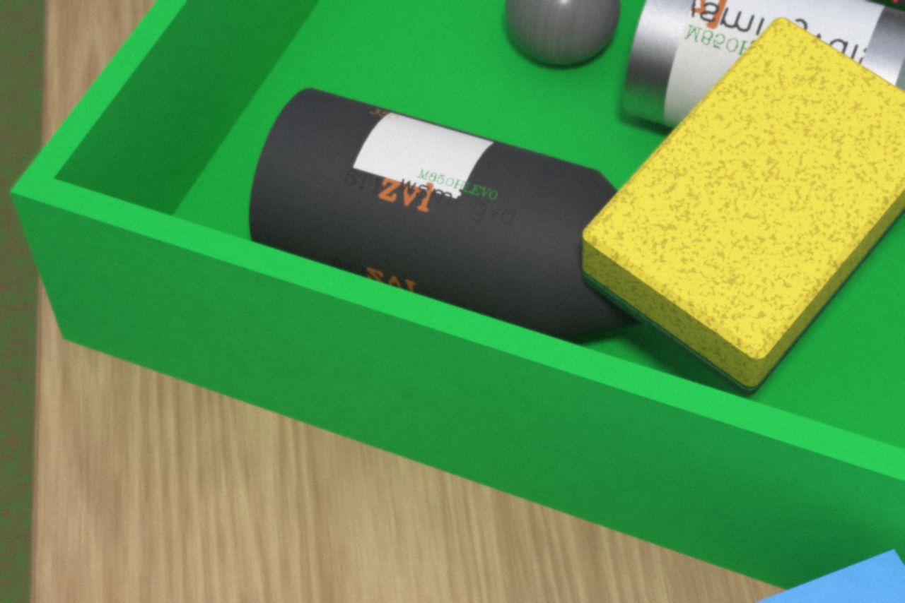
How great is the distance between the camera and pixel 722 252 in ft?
1.597

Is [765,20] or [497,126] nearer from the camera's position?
[765,20]

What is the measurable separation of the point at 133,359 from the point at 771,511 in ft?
0.709

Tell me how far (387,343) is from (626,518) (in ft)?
0.299

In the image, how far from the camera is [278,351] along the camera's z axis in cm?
52.1

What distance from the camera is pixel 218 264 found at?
0.497 meters

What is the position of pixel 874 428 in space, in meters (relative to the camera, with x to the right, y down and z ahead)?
(0.133, 0.040, 0.537)

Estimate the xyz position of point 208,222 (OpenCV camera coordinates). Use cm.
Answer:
(-8.6, -2.8, 59.8)

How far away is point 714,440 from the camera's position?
462 mm

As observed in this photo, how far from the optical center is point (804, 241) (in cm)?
48.7

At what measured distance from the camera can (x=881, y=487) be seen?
17.62 inches

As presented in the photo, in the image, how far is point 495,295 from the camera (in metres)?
0.527

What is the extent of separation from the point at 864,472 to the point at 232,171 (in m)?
0.267

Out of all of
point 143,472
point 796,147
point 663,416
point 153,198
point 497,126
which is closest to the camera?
point 663,416

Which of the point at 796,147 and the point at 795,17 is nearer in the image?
the point at 796,147

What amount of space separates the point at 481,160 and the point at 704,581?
0.479 feet

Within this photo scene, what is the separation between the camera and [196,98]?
591 millimetres
